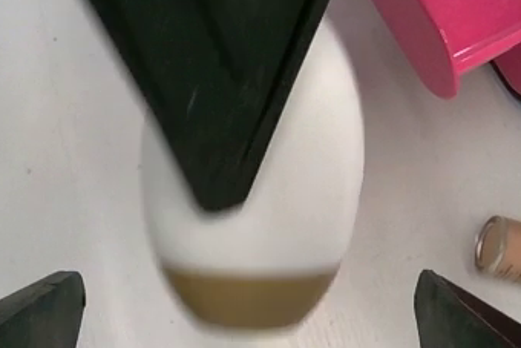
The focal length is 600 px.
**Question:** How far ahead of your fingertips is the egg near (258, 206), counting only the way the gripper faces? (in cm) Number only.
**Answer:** 2.5

